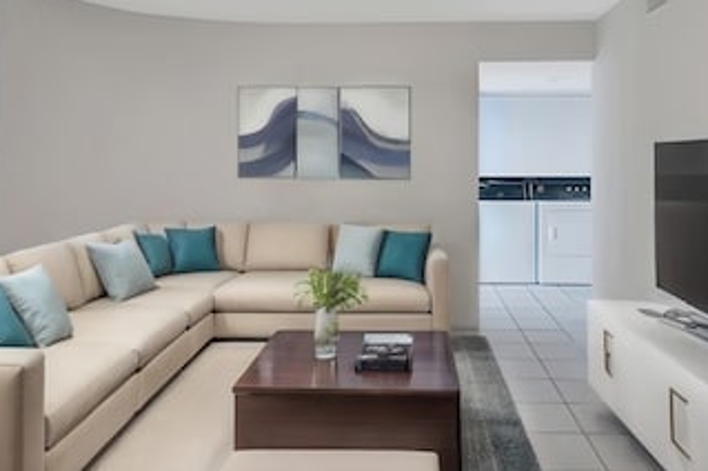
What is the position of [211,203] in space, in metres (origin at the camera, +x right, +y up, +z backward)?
(-1.18, 0.31, -5.05)

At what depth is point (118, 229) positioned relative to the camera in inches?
175

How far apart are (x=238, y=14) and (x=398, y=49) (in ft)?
4.36

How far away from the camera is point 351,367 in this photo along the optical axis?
9.49 feet

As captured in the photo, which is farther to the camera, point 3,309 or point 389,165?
point 389,165

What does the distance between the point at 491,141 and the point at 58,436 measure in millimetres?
5294

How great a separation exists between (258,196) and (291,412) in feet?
8.60

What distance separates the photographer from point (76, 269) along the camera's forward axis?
3.80 meters

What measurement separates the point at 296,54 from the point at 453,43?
134 cm

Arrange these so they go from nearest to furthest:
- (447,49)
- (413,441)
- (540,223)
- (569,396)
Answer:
(413,441), (569,396), (447,49), (540,223)

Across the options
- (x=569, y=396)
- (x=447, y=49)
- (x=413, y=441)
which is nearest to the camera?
(x=413, y=441)

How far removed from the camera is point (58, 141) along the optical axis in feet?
15.1

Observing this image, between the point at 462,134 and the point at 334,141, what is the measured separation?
1.09 meters

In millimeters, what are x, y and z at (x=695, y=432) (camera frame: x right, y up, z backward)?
(1204, -672, -2072)

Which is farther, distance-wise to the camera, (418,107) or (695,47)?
(418,107)

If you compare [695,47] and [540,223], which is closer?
[695,47]

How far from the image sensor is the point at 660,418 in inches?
92.4

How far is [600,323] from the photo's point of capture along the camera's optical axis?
114 inches

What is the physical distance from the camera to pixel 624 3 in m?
3.67

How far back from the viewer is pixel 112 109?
15.9 ft

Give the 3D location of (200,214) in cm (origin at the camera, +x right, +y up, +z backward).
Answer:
(-128, 22, -508)

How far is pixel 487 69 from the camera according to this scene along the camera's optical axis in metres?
5.01

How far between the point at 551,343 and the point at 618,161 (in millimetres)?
1437
